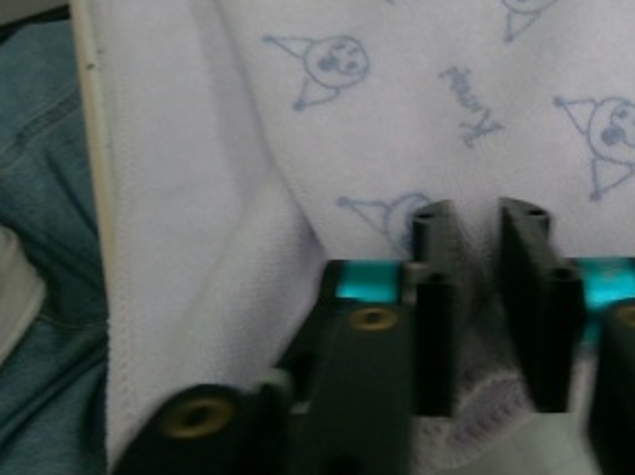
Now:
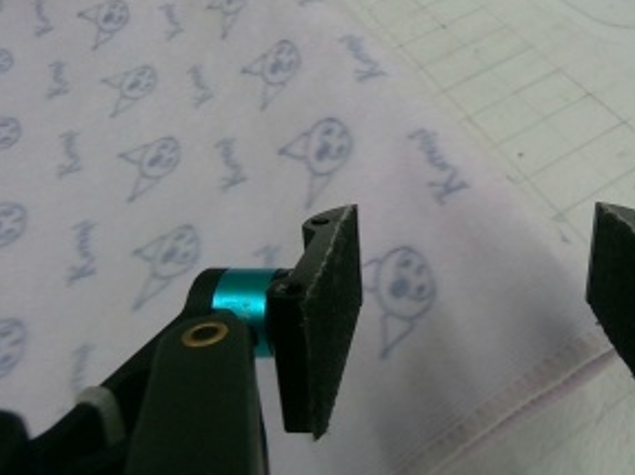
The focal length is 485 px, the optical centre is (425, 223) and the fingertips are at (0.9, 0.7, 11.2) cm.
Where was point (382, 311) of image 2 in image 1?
[593, 155]
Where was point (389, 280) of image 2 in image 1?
[601, 127]
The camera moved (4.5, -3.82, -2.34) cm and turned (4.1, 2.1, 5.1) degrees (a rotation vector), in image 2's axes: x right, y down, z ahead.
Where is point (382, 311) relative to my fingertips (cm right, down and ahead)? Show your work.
In image 1: (593, 155)
Lens distortion: small
Corrected for the turn = (593, 155) rotated by (-4.1, -2.1, -5.1) degrees = (567, 177)
Shift in x = 567 - 382 = 185 px
Pixels from centre = 567 - 425 = 142 px
Depth = (focal length * move right - pixels from centre * move ahead) / shift = (485 * 4.5 - 142 * (-2.34)) / 185 = (2182.5 - (-332.28)) / 185 = 2514.78 / 185 = 13.6 cm
Right of the camera = (x - centre x) * depth / focal length = (382 - 425) * 13.6 / 485 = -1.2 cm
Down from the camera = (y - centre y) * depth / focal length = (311 - 223) * 13.6 / 485 = 2.5 cm
Offset = (right, down, depth) - fingertips = (-1.2, 2.5, 13.6) - (0.9, 0.7, 11.2) = (-2.1, 1.8, 2.4) cm
Would the fingertips close on that exact spot? no
